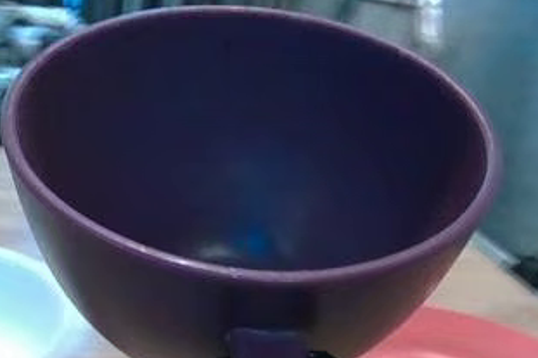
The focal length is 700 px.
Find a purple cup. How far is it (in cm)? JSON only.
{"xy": [236, 173], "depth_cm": 18.1}
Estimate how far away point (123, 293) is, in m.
0.115
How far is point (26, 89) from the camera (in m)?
0.130
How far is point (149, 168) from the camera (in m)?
0.175
